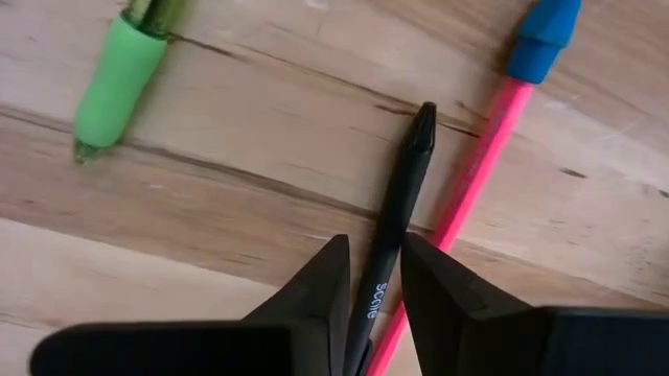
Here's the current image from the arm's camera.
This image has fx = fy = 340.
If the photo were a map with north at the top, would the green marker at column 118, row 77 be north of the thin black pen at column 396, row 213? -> yes
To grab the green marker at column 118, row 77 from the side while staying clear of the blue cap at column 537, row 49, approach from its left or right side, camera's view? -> left
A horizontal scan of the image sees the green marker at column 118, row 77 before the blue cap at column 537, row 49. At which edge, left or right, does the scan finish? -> right
